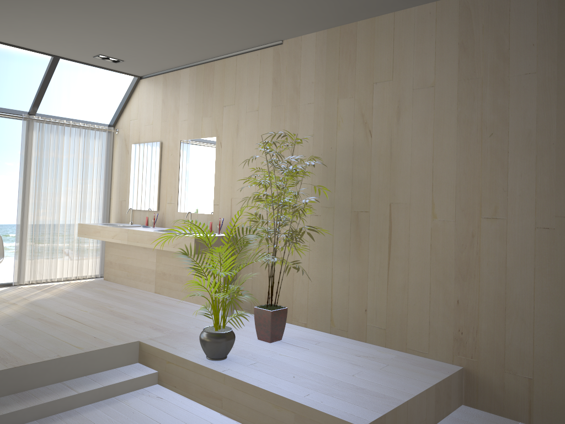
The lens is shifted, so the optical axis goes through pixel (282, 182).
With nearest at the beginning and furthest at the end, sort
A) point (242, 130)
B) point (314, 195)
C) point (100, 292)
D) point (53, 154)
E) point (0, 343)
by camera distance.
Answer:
point (0, 343), point (314, 195), point (242, 130), point (100, 292), point (53, 154)

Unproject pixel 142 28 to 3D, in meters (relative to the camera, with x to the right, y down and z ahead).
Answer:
(-1.34, -1.48, 4.68)

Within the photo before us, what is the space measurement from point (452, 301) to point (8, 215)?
1480cm

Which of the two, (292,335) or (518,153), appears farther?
(292,335)

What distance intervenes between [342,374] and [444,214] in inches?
54.6

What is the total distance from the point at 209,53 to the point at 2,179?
40.1 ft

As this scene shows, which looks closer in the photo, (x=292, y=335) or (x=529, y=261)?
(x=529, y=261)

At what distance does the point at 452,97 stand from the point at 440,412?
222cm

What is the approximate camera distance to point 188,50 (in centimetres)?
532

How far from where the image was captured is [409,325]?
12.5 ft

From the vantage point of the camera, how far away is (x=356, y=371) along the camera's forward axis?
11.0ft

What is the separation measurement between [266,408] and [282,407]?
0.44 feet

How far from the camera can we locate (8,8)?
429 cm

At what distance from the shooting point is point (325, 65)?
450 centimetres

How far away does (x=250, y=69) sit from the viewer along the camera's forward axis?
5161 mm

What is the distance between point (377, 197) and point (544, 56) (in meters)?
1.59

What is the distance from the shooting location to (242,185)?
16.9 feet

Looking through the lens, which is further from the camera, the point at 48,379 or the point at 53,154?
the point at 53,154

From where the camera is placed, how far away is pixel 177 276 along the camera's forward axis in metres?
5.57

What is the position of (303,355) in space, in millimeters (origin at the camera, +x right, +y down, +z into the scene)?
(160, 1296, 3670)

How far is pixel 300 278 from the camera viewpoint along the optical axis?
456 centimetres

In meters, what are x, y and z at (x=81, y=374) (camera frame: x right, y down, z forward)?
(-1.45, 1.38, 3.53)

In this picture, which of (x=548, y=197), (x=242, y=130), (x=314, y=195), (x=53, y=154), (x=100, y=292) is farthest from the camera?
(x=53, y=154)
